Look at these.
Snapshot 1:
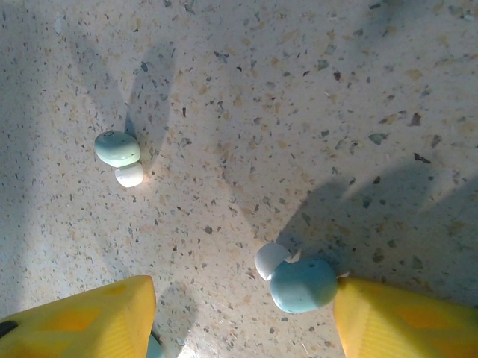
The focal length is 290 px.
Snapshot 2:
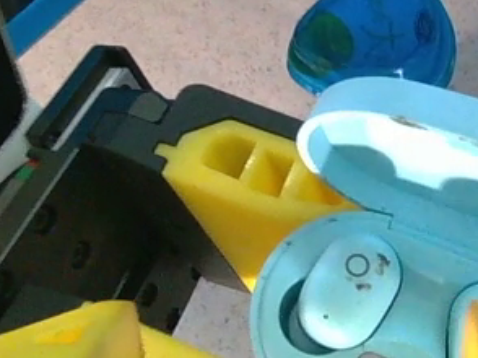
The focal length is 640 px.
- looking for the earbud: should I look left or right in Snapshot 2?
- right
